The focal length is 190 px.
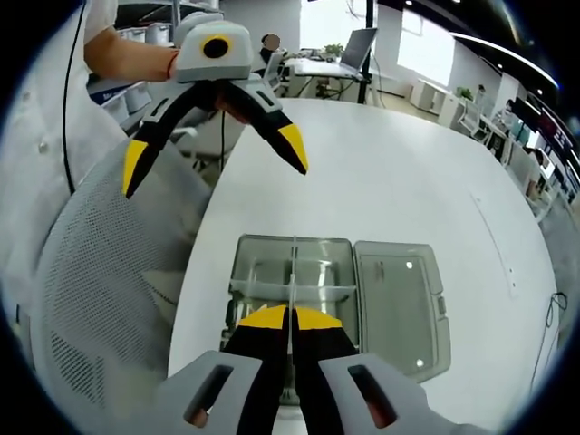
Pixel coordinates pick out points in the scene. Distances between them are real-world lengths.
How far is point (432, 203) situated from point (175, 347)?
0.450 meters

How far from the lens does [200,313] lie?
0.596 feet

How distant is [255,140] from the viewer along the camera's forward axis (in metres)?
0.399

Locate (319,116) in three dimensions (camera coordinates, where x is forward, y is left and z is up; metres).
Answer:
(0.486, -0.082, 0.301)

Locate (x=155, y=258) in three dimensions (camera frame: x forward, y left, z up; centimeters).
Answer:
(20.4, 17.8, -4.9)

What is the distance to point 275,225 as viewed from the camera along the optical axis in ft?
0.838

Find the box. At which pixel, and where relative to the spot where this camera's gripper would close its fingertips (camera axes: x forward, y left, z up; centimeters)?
[262, 271], offset (8.8, 3.7, 0.5)

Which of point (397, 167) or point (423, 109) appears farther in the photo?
point (423, 109)

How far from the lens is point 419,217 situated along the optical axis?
0.264 m

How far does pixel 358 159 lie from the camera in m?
0.354

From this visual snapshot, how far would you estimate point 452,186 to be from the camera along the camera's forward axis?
1.048ft

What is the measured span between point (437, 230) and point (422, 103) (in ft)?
15.235

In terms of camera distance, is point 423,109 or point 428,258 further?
point 423,109

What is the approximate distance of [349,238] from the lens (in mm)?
242

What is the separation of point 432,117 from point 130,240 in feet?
15.756

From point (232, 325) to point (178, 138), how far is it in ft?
4.368

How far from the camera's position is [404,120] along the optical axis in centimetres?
53.6

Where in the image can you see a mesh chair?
(90, 271)
